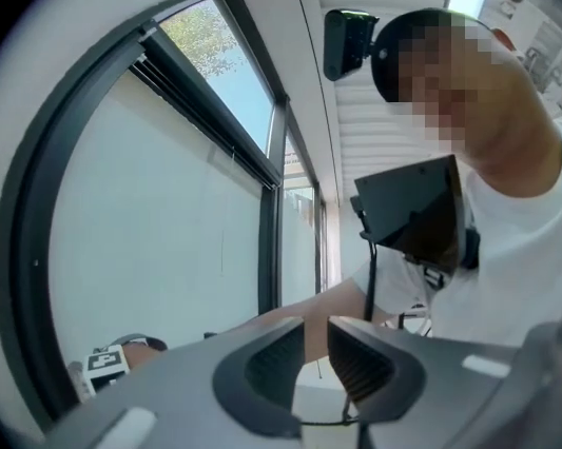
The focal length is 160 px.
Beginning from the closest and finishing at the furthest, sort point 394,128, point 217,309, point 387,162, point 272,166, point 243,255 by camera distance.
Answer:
point 217,309 → point 243,255 → point 272,166 → point 394,128 → point 387,162

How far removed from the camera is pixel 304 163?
1901 millimetres

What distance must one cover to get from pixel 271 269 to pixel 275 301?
0.160 metres

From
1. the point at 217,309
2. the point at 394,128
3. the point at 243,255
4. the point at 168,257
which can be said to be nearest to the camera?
the point at 168,257

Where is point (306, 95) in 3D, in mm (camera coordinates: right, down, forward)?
(167, -1031, 1085)

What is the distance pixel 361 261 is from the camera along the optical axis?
114.30 inches

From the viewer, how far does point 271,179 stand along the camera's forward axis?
0.787 metres

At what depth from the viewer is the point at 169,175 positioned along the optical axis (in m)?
0.395

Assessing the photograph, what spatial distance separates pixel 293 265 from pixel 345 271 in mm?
2082

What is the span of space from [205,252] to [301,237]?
1097 millimetres

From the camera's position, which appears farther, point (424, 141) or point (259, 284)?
point (424, 141)

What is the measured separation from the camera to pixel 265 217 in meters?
0.798

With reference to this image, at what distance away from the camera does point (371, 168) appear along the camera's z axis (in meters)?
2.150

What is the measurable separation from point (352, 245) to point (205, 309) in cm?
305.6

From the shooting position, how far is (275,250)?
760mm

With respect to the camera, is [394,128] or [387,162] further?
[387,162]

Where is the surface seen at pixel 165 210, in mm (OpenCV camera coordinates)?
(-304, -42, 382)

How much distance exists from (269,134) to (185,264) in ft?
3.002

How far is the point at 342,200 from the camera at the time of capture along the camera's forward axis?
3.057 metres

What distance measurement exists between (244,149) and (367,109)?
1.419 metres

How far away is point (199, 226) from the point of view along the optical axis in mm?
484

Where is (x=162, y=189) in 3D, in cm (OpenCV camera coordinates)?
(-31.0, -9.7, 37.8)

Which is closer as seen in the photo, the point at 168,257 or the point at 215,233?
the point at 168,257
